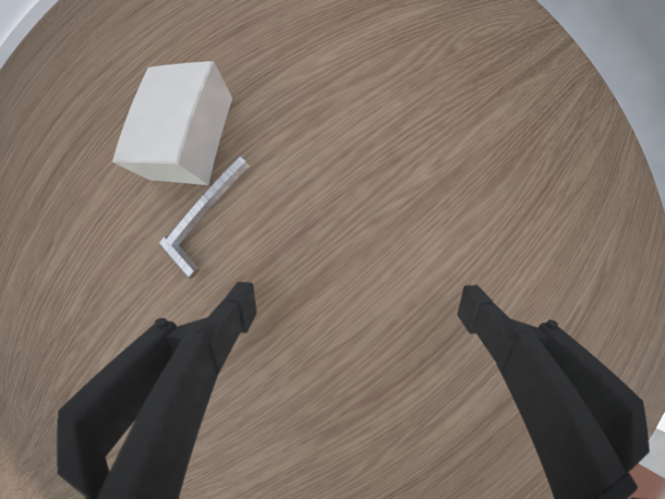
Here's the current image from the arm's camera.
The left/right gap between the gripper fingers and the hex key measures 76 millimeters to the left.
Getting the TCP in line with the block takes 74 millimeters to the left and 76 millimeters up.
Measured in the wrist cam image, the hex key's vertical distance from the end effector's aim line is 34 millimeters up.
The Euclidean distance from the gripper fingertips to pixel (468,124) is 117 millimeters.
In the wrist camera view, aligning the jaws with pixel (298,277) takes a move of 28 millimeters to the left and 5 millimeters up.
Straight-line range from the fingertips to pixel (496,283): 80 millimeters.
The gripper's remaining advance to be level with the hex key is 14 millimeters.
